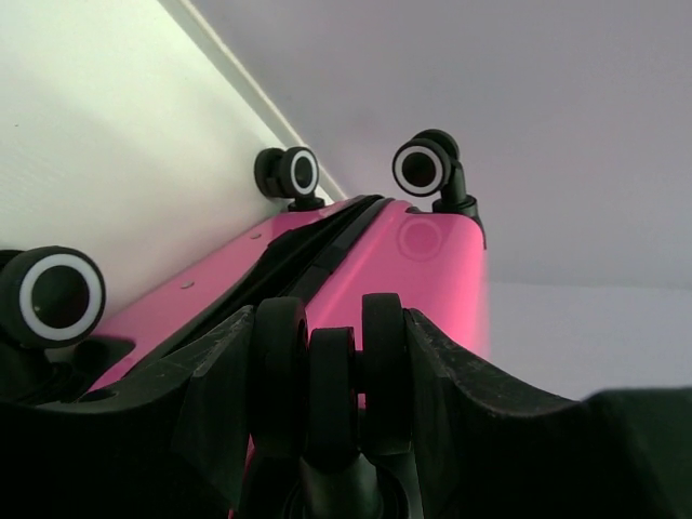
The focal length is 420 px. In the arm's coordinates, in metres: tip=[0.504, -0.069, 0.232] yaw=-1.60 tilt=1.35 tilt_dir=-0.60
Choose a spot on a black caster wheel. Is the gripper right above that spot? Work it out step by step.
Black caster wheel: pixel (51, 285)
Going straight down, the gripper lands at: (75, 308)
Gap right in the picture ≈ -0.012 m
Gap up in the picture ≈ 0.011 m
Picture right, in the arm's axes = (cos(yaw), sin(yaw)) = (cos(-1.60), sin(-1.60)) = (-0.029, -1.000)
Picture up, in the arm's axes = (-sin(yaw), cos(yaw)) = (1.000, -0.029)
Move = gap right · picture right + gap up · picture up = -0.012 · (-0.029, -1.000) + 0.011 · (1.000, -0.029) = (0.011, 0.012) m
Target = tip + move = (0.504, -0.069) + (0.011, 0.012) = (0.515, -0.057) m
Distance to move = √(0.011² + 0.012²) = 0.016 m
Lined up (within 0.02 m)? 0.016 < 0.02, so yes
